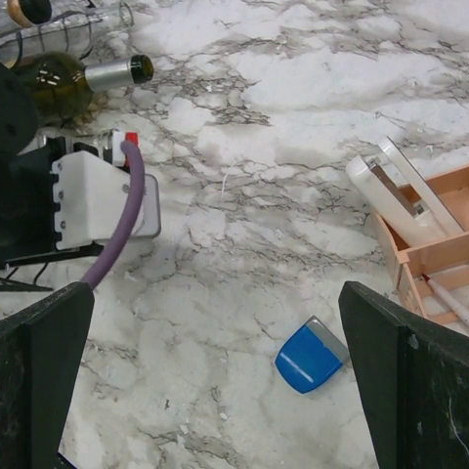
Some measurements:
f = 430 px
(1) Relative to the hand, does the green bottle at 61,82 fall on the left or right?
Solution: left
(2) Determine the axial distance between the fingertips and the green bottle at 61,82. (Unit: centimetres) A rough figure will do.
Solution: 34
